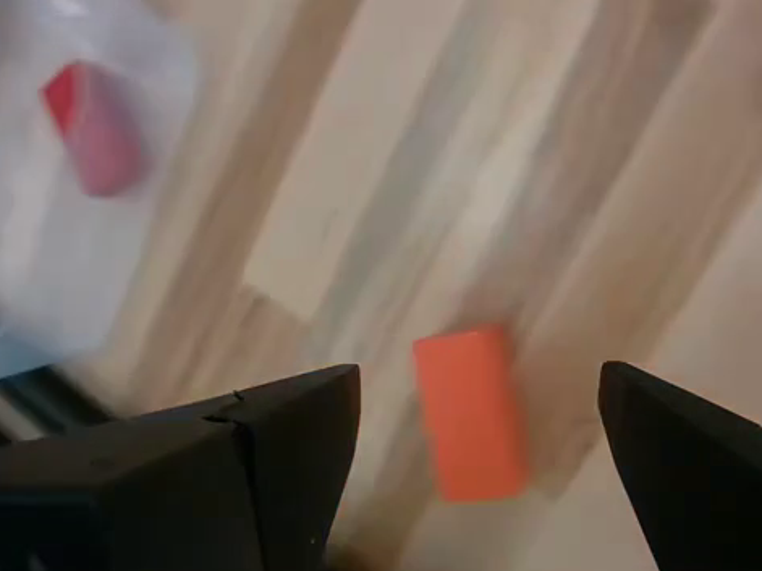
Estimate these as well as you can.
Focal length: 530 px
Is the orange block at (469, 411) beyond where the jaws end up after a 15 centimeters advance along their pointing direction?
No

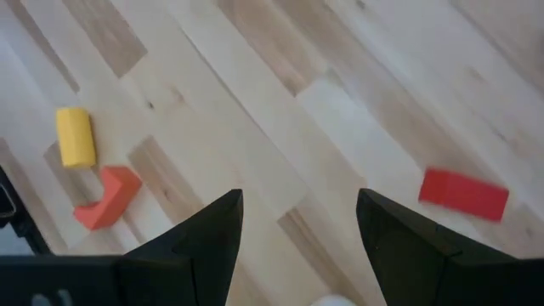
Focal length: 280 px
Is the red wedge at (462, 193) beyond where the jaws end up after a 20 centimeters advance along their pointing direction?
No

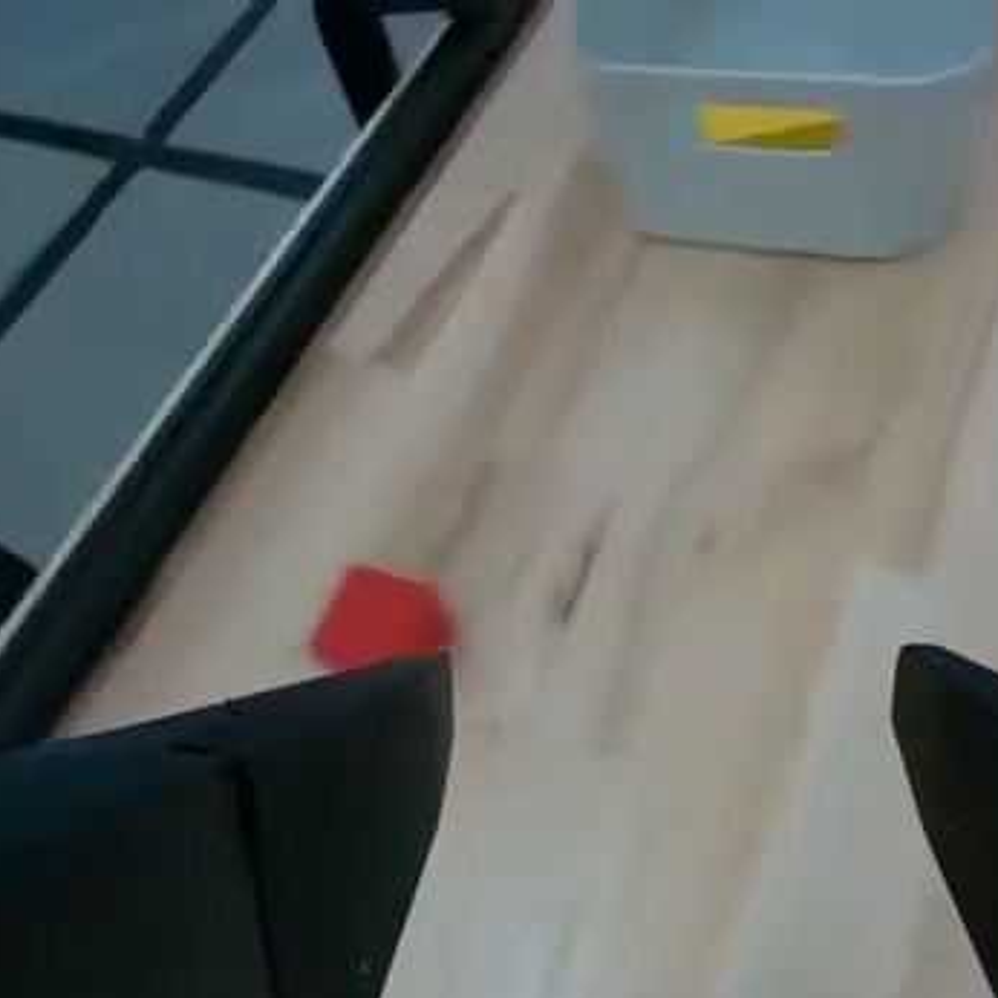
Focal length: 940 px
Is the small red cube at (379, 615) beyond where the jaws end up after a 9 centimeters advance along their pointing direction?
Yes

